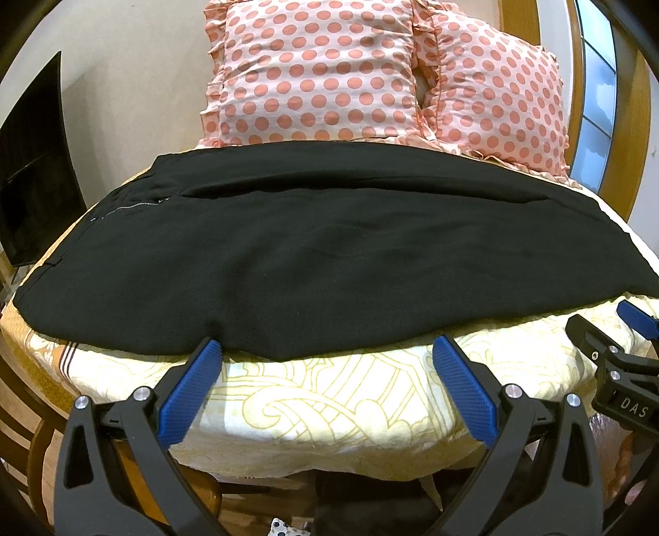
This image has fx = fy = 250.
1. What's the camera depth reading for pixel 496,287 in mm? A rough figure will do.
Around 137 millimetres
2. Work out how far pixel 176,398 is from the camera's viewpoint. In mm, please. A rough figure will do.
Around 65 millimetres
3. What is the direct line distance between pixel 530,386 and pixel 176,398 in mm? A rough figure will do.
Around 160 millimetres
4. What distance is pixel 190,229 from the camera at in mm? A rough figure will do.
Around 186 millimetres
